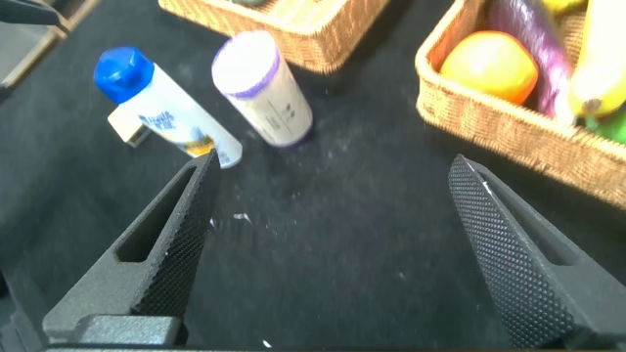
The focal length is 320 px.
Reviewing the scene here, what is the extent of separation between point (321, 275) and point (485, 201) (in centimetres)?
21.9

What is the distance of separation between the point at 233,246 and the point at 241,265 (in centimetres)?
2.3

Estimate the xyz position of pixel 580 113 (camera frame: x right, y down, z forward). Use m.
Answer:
(0.184, -0.045, 0.214)

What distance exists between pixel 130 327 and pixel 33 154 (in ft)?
2.001

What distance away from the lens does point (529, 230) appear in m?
0.090

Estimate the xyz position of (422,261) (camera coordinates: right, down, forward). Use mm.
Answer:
(96, 71, 275)

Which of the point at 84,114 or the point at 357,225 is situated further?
the point at 84,114

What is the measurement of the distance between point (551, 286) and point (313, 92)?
33.9 cm

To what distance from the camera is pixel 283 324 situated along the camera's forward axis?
0.292 meters

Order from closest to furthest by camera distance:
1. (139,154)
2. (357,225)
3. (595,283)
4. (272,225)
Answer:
(595,283)
(357,225)
(272,225)
(139,154)

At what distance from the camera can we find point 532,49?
270mm

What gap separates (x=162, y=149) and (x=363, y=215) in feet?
0.936

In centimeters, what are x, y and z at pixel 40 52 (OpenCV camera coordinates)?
(-188.5, -88.7, 218.9)

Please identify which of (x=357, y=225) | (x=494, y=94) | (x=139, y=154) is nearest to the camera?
(x=494, y=94)

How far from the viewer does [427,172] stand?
0.995ft

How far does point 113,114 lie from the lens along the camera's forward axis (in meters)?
0.456

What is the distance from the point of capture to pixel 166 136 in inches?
12.10

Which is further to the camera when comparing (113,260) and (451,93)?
(451,93)

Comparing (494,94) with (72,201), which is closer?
(494,94)

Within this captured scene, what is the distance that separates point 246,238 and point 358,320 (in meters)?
0.139

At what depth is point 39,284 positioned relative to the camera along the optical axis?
15.86 inches

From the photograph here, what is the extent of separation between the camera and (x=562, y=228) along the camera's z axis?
0.827ft

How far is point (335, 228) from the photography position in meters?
0.311
